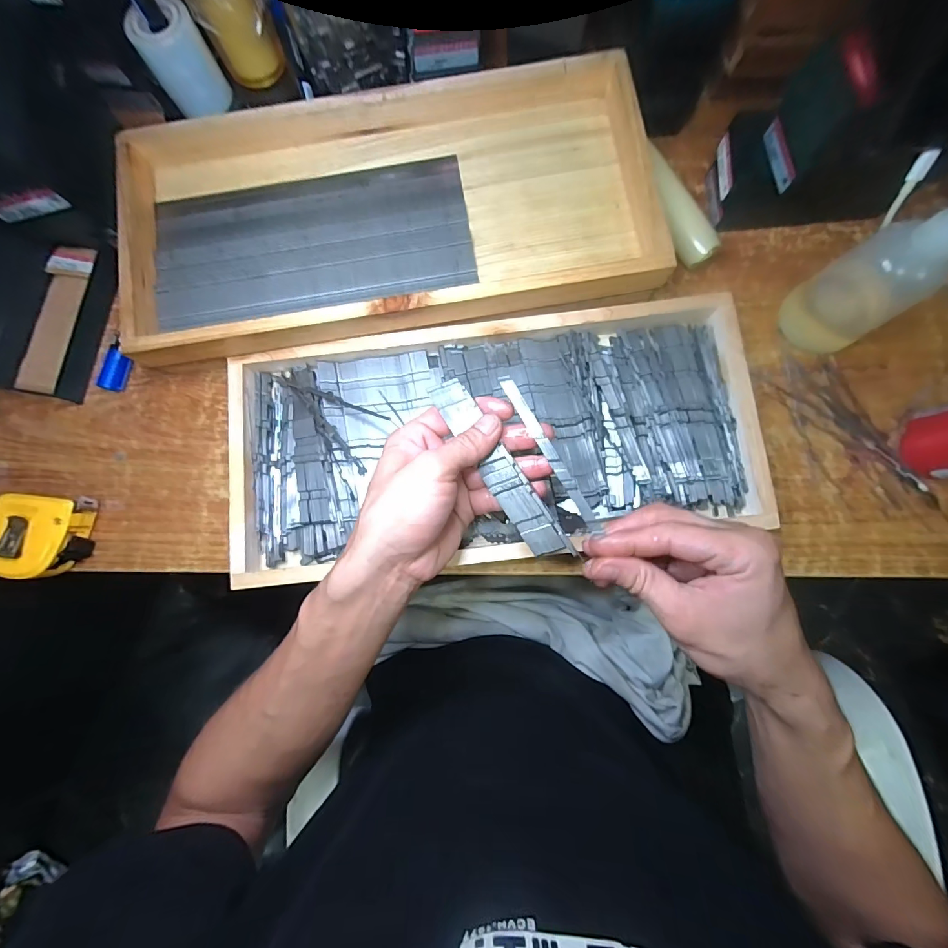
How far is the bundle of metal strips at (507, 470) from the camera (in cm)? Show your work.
Opposite edges: (440, 384), (556, 554)
Physical span ≈ 14.3 cm
Span in the image = √((556 - 440)² + (554 - 384)²) = 206 px
Focal length ≈ 410 px
Depth = focal length × physical span / span in the image = 410 × 14.3 / 206 = 28.5 cm
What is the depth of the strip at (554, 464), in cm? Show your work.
Opposite edges: (502, 378), (598, 533)
Physical span ≈ 12.1 cm
Span in the image = √((598 - 502)² + (533 - 378)²) = 182 px
Depth = focal length × physical span / span in the image = 410 × 12.1 / 182 = 27.3 cm
